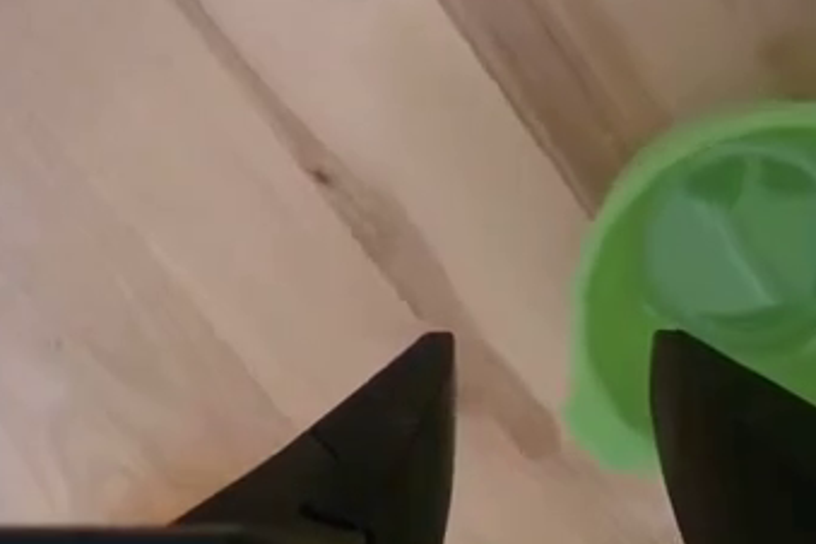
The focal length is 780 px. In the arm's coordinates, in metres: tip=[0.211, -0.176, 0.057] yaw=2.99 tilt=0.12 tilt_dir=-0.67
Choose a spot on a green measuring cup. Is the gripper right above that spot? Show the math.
Green measuring cup: pixel (800, 270)
Going straight down, the gripper lands at: (569, 245)
Offset right in the picture ≈ 0.048 m
Offset up in the picture ≈ -0.002 m
Picture right, in the arm's axes = (cos(yaw), sin(yaw)) = (cos(2.99), sin(2.99)) = (-0.989, 0.151)
Picture up, in the arm's axes = (-sin(yaw), cos(yaw)) = (-0.151, -0.989)
Move = offset right × picture right + offset up × picture up = 0.048 × (-0.989, 0.151) + (-0.002) × (-0.151, -0.989) = (-0.047, 0.009) m
New position = tip + move = (0.211, -0.176) + (-0.047, 0.009) = (0.164, -0.167) m
Length of the move = √((-0.047)² + 0.009²) = 0.048 m
Lined up (within 0.02 m)? 0.048 ≥ 0.02, so no
